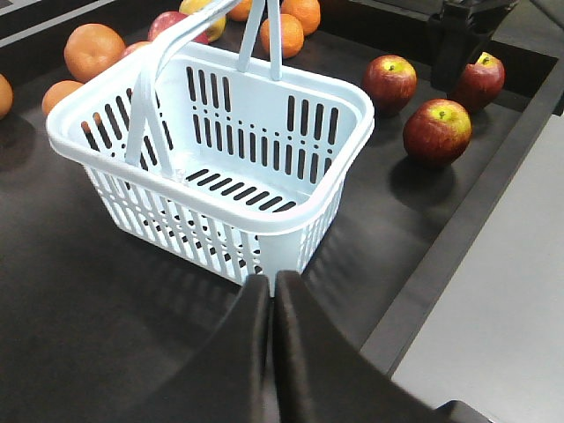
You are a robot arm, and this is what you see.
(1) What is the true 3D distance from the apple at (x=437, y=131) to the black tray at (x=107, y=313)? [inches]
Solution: approx. 15.8 inches
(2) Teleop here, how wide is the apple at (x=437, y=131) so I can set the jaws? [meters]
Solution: approx. 0.073 meters
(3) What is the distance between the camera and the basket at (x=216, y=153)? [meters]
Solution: approx. 0.556 meters
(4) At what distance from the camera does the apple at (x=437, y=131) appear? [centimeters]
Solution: approx. 50.2 centimeters
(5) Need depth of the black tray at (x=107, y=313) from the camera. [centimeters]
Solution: approx. 41.9 centimeters
